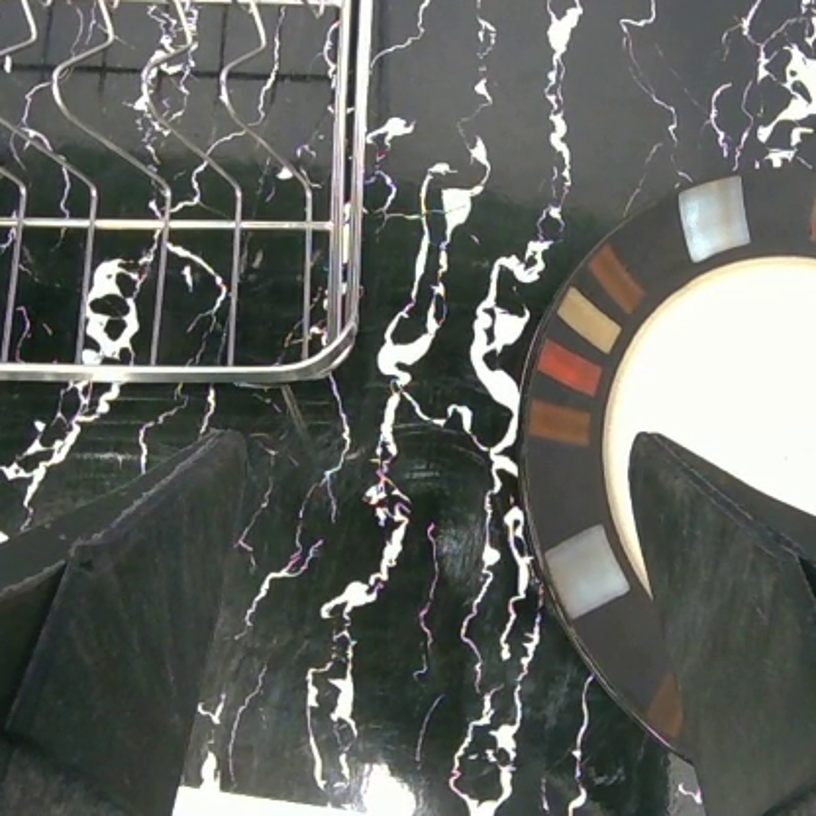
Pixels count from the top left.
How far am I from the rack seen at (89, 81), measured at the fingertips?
About 30.5 cm straight-line.
